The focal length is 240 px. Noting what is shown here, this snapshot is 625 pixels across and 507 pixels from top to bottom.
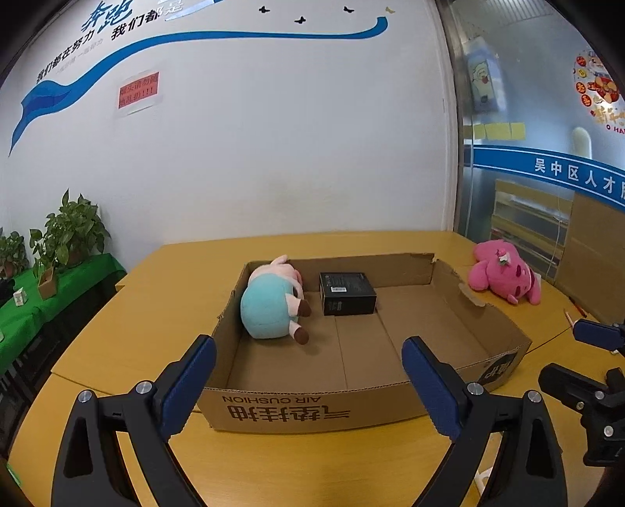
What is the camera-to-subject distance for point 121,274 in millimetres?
962

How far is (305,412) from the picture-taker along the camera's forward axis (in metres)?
0.21

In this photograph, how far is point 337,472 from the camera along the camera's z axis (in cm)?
18.7

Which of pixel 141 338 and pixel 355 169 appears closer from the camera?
pixel 141 338

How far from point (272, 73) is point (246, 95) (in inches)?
5.57

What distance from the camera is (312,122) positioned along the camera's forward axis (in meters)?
0.81

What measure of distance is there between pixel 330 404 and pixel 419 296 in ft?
1.23

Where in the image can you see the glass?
[578,176]

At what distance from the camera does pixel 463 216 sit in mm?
990

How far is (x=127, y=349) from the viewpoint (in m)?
0.34

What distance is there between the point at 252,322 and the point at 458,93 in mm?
1291

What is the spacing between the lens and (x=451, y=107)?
2.590ft

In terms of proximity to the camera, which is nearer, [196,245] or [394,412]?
[394,412]

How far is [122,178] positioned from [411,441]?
1.29m

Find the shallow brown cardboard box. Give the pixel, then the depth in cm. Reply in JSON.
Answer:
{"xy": [313, 410], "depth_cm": 21.2}

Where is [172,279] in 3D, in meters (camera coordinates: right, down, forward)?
(-0.404, 0.030, 0.624)

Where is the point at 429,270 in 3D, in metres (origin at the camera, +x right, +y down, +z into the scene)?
(0.295, 0.005, 0.539)

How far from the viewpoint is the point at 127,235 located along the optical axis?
2.947 ft

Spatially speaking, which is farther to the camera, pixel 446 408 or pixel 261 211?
pixel 261 211
